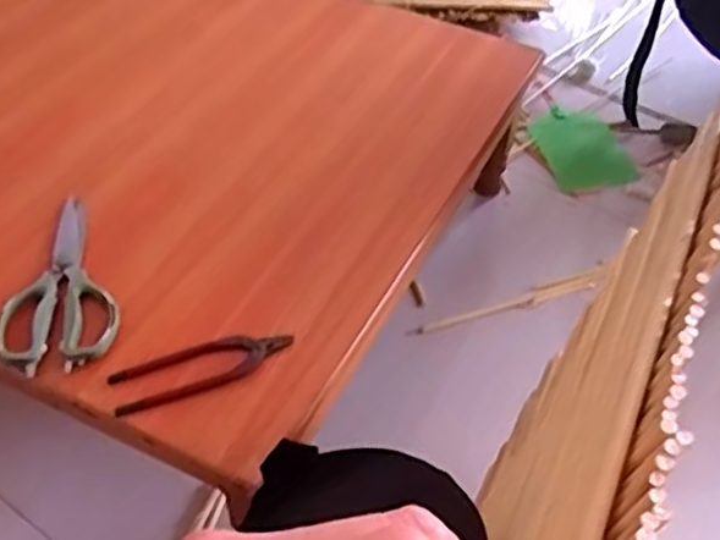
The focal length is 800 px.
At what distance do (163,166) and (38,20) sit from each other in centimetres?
36.4

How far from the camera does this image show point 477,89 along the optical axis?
97.0 centimetres

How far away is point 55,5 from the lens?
3.675ft

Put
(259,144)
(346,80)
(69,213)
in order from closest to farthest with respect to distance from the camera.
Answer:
(69,213)
(259,144)
(346,80)

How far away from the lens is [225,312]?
2.443 feet

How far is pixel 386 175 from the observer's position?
865 millimetres

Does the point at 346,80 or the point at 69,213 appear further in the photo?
the point at 346,80

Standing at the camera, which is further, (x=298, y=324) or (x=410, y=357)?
(x=410, y=357)

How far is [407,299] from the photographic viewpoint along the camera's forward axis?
1.037 metres

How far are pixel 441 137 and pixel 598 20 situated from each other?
2.543 feet

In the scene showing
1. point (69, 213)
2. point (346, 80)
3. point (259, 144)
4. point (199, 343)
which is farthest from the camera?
point (346, 80)

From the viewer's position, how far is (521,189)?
47.46 inches

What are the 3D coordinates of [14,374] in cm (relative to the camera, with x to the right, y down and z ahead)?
(-29.6, 9.0, 70.3)

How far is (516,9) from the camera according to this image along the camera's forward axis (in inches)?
58.36

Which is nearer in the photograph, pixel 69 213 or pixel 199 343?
pixel 199 343

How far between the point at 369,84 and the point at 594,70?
582 mm

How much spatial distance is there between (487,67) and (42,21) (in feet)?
1.956

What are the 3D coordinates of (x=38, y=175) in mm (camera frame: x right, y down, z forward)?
(-349, -103, 891)

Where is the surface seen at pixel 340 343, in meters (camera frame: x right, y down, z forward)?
(-0.017, 0.066, 0.717)

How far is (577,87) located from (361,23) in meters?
0.472

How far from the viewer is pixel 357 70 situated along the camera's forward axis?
1017mm

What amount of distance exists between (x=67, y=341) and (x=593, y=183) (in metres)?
0.812

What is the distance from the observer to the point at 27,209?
33.73 inches
